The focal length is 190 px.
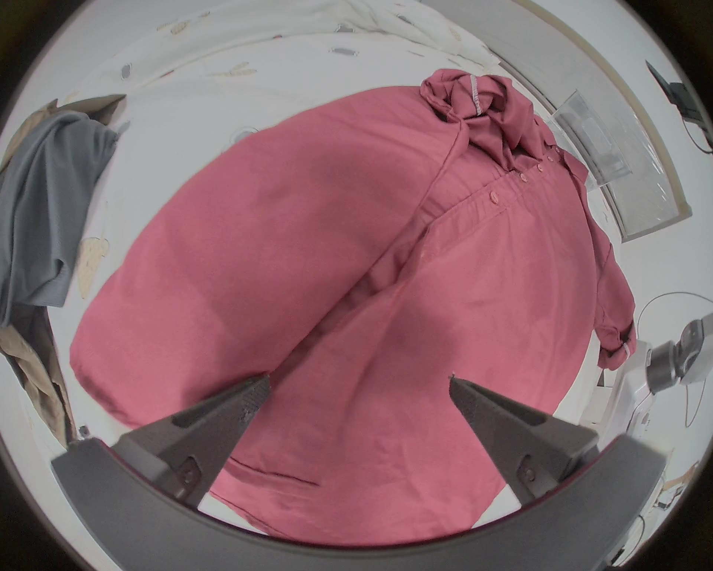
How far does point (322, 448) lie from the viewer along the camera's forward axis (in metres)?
0.09

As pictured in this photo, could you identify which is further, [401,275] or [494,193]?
[494,193]

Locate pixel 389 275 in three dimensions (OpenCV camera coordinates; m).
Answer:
(0.020, -0.007, 0.117)

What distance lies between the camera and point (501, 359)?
0.12 metres

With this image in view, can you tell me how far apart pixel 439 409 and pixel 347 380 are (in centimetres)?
6.5

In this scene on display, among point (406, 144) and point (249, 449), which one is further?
point (406, 144)

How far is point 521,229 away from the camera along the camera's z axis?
5.78 inches

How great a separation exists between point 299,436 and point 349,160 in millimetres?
172

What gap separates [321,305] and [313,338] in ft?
0.07

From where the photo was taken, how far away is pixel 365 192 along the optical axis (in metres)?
0.11

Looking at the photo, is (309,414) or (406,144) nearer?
(309,414)

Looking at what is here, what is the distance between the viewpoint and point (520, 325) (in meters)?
0.13

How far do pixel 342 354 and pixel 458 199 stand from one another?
144 mm

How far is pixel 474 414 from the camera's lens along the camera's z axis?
65mm

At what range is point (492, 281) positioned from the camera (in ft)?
0.42

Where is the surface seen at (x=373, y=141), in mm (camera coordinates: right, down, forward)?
(12, -106, 120)

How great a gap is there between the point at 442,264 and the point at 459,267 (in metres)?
0.01

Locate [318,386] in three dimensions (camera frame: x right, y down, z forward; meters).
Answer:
(-0.020, 0.054, 0.096)

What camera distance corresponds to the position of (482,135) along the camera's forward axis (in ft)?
0.48

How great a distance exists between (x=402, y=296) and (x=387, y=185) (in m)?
0.07

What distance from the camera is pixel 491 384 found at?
11.3cm
